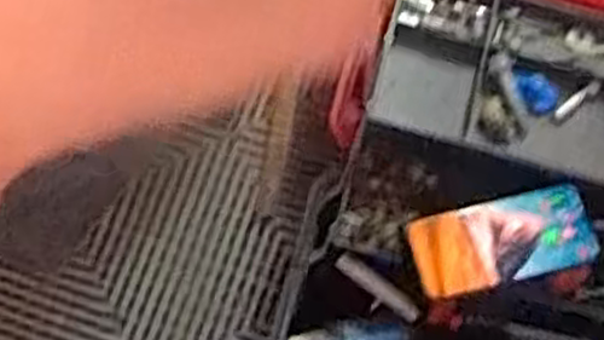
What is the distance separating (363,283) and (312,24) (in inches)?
31.65

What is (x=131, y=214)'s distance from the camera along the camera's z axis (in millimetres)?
953

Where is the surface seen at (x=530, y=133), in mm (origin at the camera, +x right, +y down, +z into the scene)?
(200, -32, 784)

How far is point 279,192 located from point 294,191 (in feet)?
0.051

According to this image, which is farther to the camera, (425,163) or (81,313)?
(81,313)

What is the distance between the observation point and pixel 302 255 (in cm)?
84.5

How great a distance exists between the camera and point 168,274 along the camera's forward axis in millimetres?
951

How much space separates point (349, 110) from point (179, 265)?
0.244 m

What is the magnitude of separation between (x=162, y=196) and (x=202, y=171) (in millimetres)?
50

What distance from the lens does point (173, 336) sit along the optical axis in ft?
3.081

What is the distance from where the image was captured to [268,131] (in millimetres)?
969

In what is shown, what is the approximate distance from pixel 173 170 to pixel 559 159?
1.331 ft

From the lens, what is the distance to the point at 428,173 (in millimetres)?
833

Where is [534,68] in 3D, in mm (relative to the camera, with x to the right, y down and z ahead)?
(207, -90, 795)

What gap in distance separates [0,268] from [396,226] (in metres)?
0.426

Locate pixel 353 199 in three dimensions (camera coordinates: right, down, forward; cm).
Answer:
(4.7, 2.6, 82.1)

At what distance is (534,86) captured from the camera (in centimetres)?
79.2

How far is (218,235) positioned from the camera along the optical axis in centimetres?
95.7

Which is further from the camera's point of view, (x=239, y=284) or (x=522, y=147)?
(x=239, y=284)

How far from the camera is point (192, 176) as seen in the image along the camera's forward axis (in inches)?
37.80

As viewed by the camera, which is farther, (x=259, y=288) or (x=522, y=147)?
(x=259, y=288)
